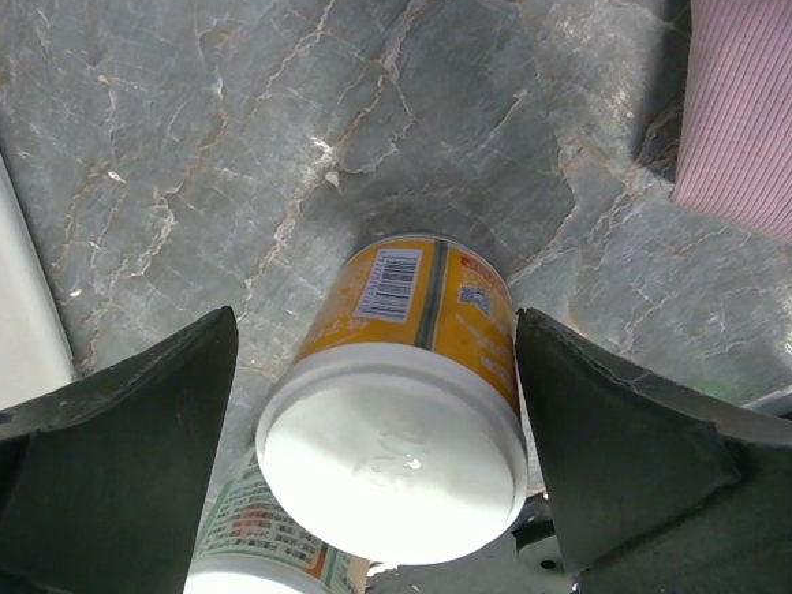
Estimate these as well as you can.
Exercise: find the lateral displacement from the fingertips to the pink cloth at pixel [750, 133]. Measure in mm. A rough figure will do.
85 to the right

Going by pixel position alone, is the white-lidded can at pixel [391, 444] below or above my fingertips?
below

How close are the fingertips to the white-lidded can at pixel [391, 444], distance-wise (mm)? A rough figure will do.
38

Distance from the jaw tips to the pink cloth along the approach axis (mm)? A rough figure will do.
17

